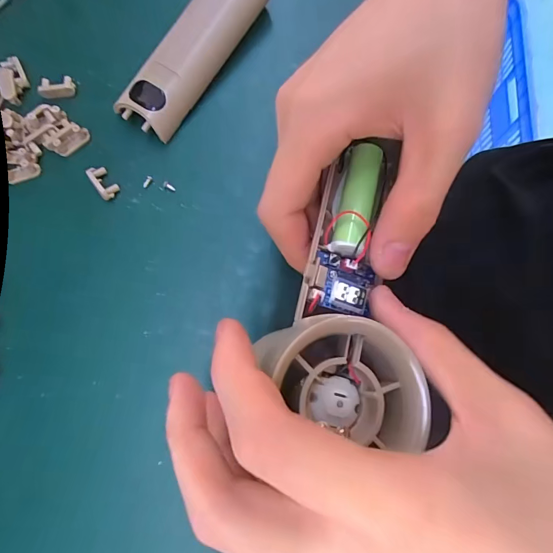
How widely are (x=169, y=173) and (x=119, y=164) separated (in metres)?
0.027

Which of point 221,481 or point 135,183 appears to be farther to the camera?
point 135,183

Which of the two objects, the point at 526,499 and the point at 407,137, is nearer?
the point at 526,499

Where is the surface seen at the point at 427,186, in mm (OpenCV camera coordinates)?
(56, -33, 140)

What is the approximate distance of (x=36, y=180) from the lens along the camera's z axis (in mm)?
200

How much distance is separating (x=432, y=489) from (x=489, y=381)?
0.156 feet

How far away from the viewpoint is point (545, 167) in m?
0.313

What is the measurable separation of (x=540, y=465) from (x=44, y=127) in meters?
0.255

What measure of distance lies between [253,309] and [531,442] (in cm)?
12.2

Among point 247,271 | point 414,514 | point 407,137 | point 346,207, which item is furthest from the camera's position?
point 247,271

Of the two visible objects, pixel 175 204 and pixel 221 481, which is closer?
pixel 221 481

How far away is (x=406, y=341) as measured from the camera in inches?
5.27

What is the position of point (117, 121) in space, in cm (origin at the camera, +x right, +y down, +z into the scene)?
(-8.7, -8.4, 20.6)

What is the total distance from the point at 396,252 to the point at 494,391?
6.0 cm

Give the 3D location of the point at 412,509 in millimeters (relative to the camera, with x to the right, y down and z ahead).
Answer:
(32, 55, 89)

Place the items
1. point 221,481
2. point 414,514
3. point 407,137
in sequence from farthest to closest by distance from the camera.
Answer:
point 407,137 > point 221,481 > point 414,514

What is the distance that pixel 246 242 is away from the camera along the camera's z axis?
0.196 metres

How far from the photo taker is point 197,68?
198 millimetres

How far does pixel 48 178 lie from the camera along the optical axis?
20.1cm

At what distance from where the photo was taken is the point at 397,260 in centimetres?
15.3

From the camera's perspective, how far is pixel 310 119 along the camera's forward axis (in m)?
0.133

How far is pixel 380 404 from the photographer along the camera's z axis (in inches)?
5.21

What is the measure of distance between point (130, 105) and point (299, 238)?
119 millimetres
